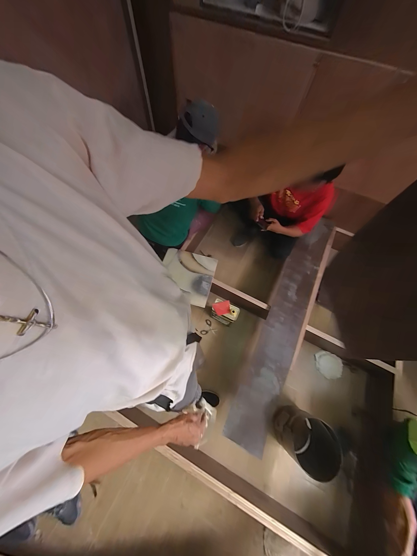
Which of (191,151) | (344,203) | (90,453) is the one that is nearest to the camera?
(191,151)

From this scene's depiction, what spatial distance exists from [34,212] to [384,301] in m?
1.333

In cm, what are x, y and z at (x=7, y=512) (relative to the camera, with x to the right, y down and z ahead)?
(-20.3, 23.6, 18.4)

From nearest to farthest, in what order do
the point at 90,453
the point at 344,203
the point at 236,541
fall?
the point at 90,453 < the point at 236,541 < the point at 344,203

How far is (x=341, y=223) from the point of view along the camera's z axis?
1.577 metres

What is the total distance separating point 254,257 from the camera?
1657 mm

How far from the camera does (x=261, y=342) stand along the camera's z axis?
3.752 feet

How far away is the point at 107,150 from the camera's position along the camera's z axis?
188 mm

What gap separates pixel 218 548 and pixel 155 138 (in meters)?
1.694

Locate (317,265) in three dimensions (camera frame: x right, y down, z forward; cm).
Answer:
(82.2, -9.7, 137.4)

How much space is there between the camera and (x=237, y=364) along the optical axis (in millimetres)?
1128

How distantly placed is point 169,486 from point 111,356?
4.429 feet

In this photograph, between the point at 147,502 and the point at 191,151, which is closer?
the point at 191,151

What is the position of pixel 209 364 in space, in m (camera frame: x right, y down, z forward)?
(0.007, 0.566, 1.194)

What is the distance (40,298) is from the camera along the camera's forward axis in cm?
14.3

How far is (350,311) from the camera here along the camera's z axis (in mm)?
1048

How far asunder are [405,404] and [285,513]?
32.91 inches

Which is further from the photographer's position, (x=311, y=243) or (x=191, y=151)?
(x=311, y=243)

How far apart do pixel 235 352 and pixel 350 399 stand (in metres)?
0.779

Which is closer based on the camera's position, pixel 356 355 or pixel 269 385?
pixel 269 385

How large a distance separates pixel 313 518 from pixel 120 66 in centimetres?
289.3

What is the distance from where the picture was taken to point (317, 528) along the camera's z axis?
0.969 m

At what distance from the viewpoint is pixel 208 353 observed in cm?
125.1
